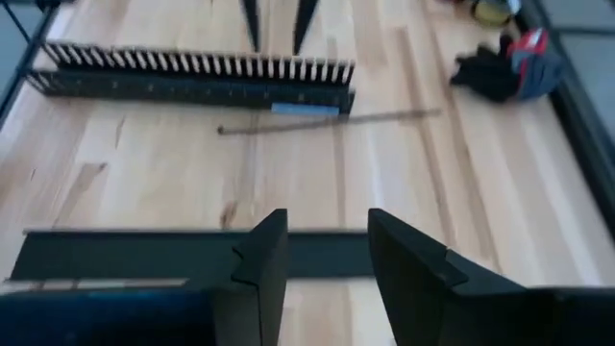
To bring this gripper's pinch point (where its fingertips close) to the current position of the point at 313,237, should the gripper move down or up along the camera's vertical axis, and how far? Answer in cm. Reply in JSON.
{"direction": "down", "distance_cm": 5.1}

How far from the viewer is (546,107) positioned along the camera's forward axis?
0.43m

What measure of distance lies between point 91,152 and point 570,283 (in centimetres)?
55.7

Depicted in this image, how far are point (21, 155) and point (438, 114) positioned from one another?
517 mm

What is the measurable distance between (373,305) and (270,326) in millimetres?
275

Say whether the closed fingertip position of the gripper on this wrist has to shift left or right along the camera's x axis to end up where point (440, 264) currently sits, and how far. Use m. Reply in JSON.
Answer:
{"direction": "right", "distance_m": 0.019}

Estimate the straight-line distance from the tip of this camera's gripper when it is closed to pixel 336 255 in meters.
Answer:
0.23

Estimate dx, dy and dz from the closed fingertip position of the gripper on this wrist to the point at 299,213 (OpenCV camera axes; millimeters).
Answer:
(-19, 27, 241)

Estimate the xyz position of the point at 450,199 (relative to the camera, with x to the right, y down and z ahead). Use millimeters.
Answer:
(169, 31, 367)

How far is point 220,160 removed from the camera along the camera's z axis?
37.3cm

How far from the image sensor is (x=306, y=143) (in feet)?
1.28

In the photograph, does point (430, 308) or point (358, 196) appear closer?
point (430, 308)

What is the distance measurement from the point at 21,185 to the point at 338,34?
0.45 meters

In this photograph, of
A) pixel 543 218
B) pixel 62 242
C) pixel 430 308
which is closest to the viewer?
pixel 430 308

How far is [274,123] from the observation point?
1.314 feet

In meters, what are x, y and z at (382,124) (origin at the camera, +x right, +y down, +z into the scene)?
(0.100, -0.063, 0.408)

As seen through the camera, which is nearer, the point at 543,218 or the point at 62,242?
the point at 62,242

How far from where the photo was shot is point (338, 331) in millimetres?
300

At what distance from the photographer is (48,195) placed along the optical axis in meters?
0.34

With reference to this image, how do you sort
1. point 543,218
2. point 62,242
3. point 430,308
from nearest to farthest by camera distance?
point 430,308 < point 62,242 < point 543,218

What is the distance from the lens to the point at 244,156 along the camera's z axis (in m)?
0.38

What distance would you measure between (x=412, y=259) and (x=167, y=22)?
1.711 ft

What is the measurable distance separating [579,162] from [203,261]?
0.47 m

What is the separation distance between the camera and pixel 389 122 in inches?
16.15

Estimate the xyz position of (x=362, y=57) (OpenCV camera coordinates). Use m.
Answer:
(0.083, -0.170, 0.459)

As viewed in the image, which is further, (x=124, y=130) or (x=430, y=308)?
(x=124, y=130)

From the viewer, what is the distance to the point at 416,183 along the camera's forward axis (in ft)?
1.23
